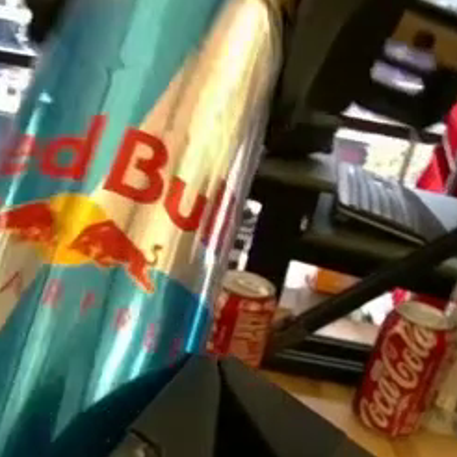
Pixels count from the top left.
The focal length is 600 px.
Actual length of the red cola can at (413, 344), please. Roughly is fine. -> 127 millimetres
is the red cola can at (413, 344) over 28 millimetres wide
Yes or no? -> yes
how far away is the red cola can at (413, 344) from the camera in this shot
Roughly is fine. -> 542 millimetres
